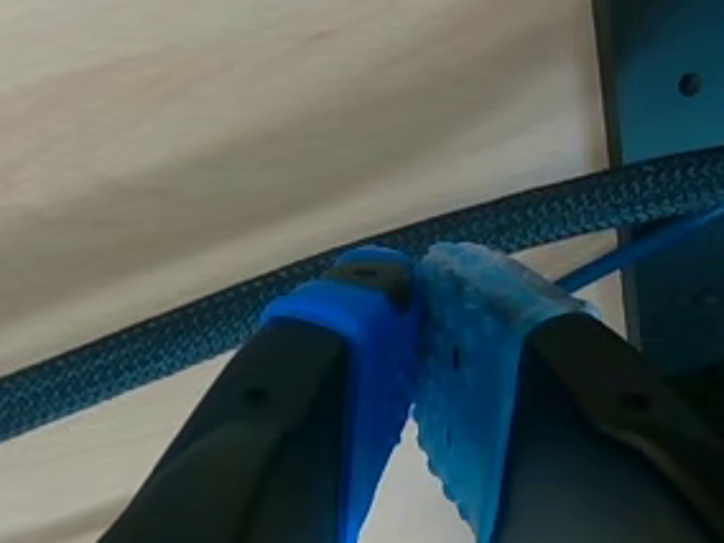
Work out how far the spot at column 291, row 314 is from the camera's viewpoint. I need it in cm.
The camera is 10.8 cm from the spot at column 291, row 314.
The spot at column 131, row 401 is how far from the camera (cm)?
Maybe 25.4 cm.
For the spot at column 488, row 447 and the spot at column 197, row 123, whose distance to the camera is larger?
The spot at column 197, row 123.
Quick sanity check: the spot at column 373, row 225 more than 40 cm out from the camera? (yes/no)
no
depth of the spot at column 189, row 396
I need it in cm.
The depth is 25.7 cm.
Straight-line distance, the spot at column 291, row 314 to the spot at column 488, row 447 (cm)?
Best guess: 2.6 cm.
